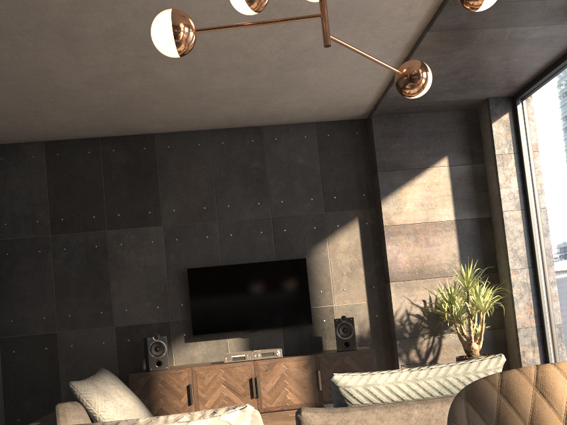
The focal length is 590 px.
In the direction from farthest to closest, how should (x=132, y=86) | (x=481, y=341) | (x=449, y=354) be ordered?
(x=449, y=354) > (x=481, y=341) > (x=132, y=86)

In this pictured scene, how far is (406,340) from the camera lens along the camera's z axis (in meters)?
6.07

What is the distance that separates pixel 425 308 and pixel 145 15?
394 centimetres

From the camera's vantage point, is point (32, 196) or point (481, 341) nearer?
point (481, 341)

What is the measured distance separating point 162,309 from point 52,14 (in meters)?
3.15

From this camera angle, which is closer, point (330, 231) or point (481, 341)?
point (481, 341)

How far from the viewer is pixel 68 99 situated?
17.5ft

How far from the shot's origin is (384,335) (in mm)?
6256

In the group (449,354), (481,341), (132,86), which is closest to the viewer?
(132,86)

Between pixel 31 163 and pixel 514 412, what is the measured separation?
6.24 metres

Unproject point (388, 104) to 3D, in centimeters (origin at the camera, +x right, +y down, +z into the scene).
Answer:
(107, -110, 617)

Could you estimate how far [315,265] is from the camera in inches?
249

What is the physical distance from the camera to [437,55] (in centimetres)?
510

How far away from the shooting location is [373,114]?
643 cm

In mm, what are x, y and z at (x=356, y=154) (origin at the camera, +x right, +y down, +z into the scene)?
(812, -635, 6600)

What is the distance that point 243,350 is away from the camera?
6.11 metres

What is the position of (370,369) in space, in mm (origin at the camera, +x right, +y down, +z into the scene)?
(856, 1545, 5661)

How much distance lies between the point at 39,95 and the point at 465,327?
14.8ft

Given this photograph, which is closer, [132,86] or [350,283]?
[132,86]

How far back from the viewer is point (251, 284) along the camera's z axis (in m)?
6.16

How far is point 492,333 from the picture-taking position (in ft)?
20.2

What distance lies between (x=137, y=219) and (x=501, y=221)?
3.84 meters

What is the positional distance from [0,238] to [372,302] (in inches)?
157
